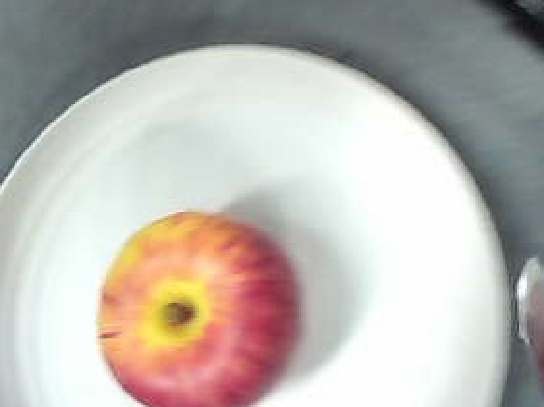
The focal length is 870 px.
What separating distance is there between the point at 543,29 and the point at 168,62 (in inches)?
5.81

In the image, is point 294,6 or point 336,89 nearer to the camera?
point 336,89

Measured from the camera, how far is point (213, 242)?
0.926ft

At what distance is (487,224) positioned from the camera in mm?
318

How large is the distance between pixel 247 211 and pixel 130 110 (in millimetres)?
62

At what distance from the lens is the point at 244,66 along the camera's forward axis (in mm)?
336

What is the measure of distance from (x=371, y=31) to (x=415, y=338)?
12.6cm

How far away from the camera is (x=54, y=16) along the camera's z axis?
37.5 cm

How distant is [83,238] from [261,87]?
93mm

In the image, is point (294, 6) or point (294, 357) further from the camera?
point (294, 6)

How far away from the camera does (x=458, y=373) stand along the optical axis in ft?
1.044

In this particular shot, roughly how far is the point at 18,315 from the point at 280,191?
11.2cm

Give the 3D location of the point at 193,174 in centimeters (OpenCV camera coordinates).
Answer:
(-3.2, -1.2, 35.7)

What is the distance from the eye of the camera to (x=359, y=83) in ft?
1.076

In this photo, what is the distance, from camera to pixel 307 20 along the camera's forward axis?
364 mm

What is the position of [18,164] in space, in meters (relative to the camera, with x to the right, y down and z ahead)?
(-0.099, -0.015, 0.337)

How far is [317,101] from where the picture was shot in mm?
337

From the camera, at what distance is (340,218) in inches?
13.64

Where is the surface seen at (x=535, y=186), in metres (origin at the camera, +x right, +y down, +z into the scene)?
(0.103, -0.007, 0.344)

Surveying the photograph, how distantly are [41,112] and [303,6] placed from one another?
0.121 metres
